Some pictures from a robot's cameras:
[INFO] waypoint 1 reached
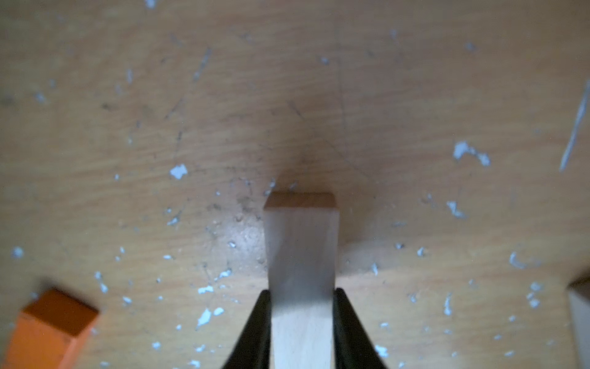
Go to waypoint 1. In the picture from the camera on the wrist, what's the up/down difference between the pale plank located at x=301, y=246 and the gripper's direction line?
31 millimetres up
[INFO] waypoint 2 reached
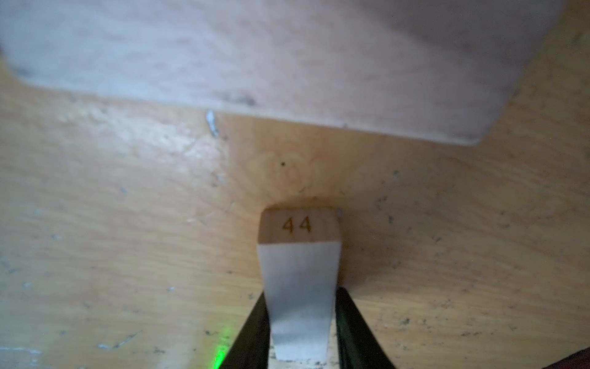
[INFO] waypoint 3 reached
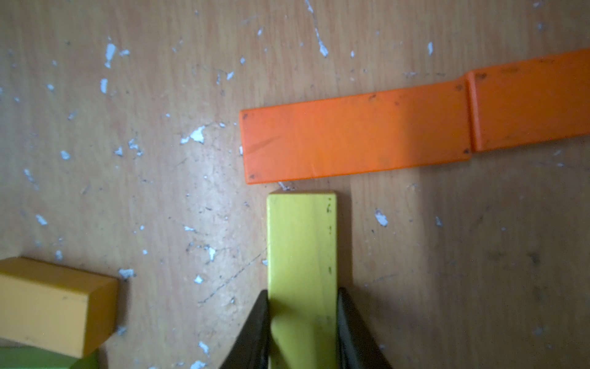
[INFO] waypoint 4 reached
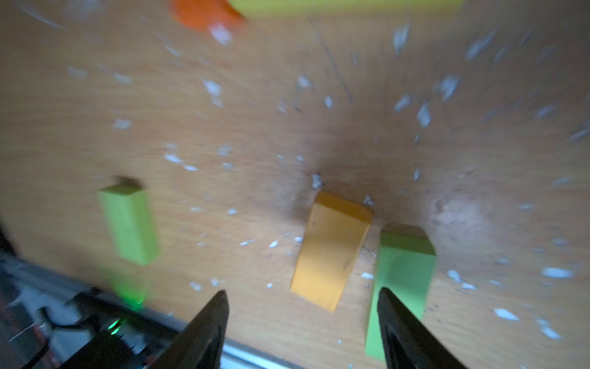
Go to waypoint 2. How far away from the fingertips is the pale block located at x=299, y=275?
38 millimetres
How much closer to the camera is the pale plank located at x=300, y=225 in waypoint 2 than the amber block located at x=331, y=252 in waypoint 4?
43 millimetres
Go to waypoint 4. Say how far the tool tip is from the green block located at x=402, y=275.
50 millimetres
